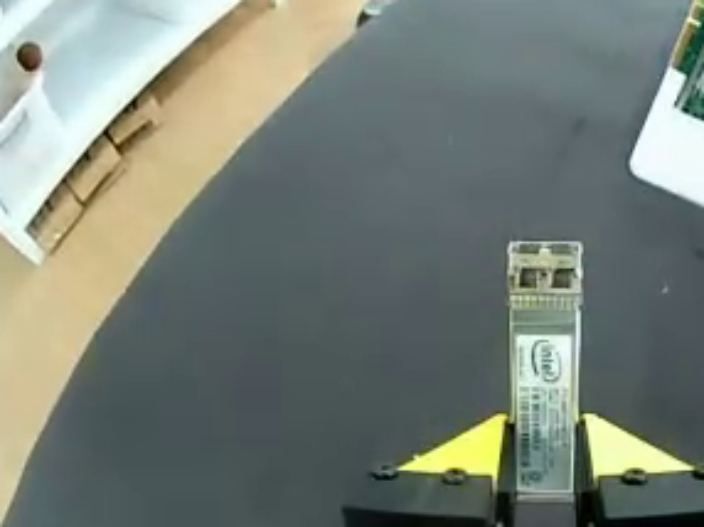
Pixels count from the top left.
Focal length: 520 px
(1) What's the depth to pixel 535,213?
[1] 28.1cm
[2] 48.4cm
[3] 83.2cm
Solution: 1
(2) Is the optical module at 545,333 more remote from the camera than pixel 198,338?
[1] Yes
[2] No
Solution: 2
(3) Ranking pixel 188,57 and pixel 653,289 by distance from the camera, which comes out farther?
[1] pixel 653,289
[2] pixel 188,57
Solution: 2
(4) What depth would a depth sensor at the camera report for pixel 205,205?
[1] 19.4cm
[2] 32.5cm
Solution: 2
(5) Could you estimate how far pixel 188,89 is from the camera?
[1] 151.2cm
[2] 88.8cm
[3] 30.6cm
[4] 52.1cm
Solution: 1
(6) What's the distance from my viewpoint to pixel 493,264?
[1] 13.8cm
[2] 53.6cm
[3] 27.2cm
[4] 105.5cm
Solution: 3
